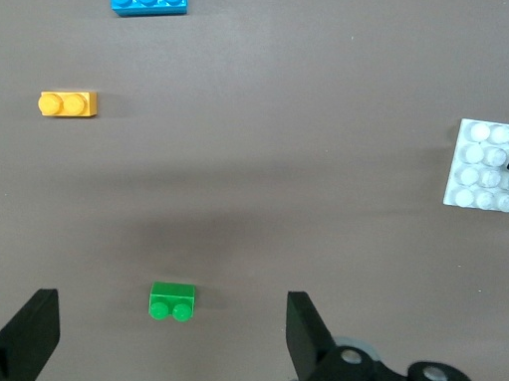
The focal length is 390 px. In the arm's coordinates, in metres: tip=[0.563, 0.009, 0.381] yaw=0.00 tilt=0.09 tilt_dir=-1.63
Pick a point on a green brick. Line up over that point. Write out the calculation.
Green brick: pixel (172, 298)
Going straight down, the gripper lands at: (193, 147)
Offset right in the image ≈ -0.034 m
Offset up in the image ≈ -0.210 m
Image right, in the arm's axes = (cos(yaw), sin(yaw)) = (cos(0.00), sin(0.00)) = (1.000, 0.000)
Image up, in the arm's axes = (-sin(yaw), cos(yaw)) = (0.000, 1.000)
Move = offset right × image right + offset up × image up = -0.034 × (1.000, 0.000) + (-0.210) × (0.000, 1.000) = (-0.034, -0.210) m
New position = tip + move = (0.563, 0.009) + (-0.034, -0.210) = (0.529, -0.201) m
Distance to move = √((-0.034)² + (-0.210)²) = 0.213 m
Lined up to begin with (within 0.02 m)? 0.213 ≥ 0.02, so no
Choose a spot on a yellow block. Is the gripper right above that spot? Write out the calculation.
Yellow block: pixel (55, 103)
Going straight down, the gripper lands at: (193, 147)
Offset right in the image ≈ -0.171 m
Offset up in the image ≈ 0.069 m
Image right, in the arm's axes = (cos(yaw), sin(yaw)) = (cos(0.00), sin(0.00)) = (1.000, 0.000)
Image up, in the arm's axes = (-sin(yaw), cos(yaw)) = (0.000, 1.000)
Move = offset right × image right + offset up × image up = -0.171 × (1.000, 0.000) + 0.069 × (0.000, 1.000) = (-0.171, 0.069) m
New position = tip + move = (0.563, 0.009) + (-0.171, 0.069) = (0.392, 0.078) m
Distance to move = √((-0.171)² + 0.069²) = 0.184 m
Lined up (within 0.02 m)? 0.184 ≥ 0.02, so no
